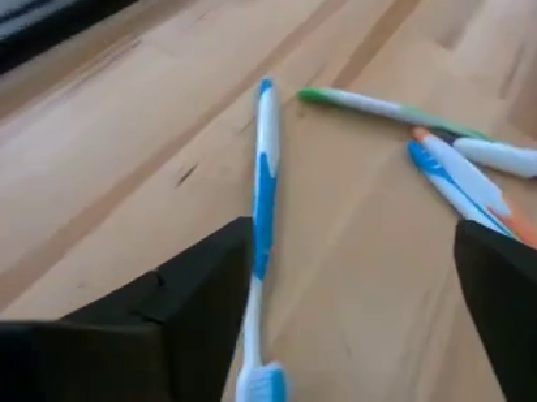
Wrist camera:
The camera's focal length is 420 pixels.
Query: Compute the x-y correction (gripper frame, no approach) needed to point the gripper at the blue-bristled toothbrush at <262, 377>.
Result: left 3.2cm and down 6.6cm
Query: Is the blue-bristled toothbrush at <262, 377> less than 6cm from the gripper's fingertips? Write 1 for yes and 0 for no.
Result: 0
